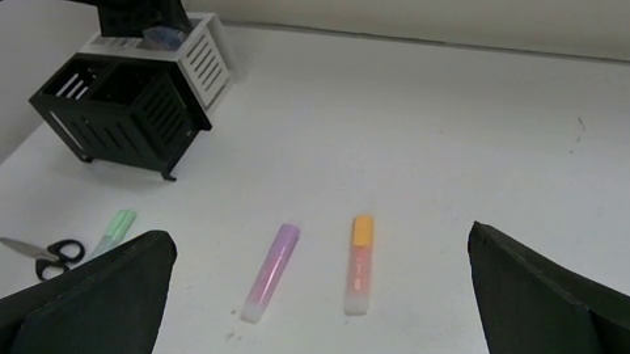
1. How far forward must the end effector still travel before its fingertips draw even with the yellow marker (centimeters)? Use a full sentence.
In the pointing direction, the distance still to close between the jaws and the yellow marker is 16.7 cm.
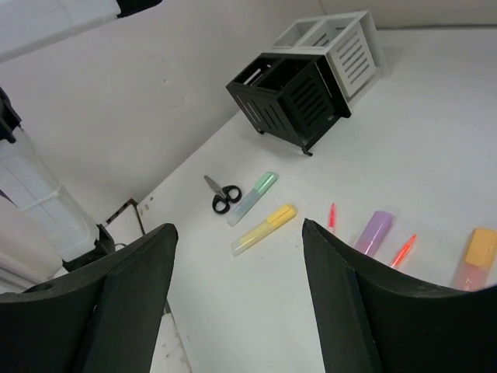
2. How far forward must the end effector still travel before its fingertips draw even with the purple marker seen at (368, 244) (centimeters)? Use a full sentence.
In the pointing direction, the distance still to close between the jaws and the purple marker seen at (368, 244) is 10.0 cm.
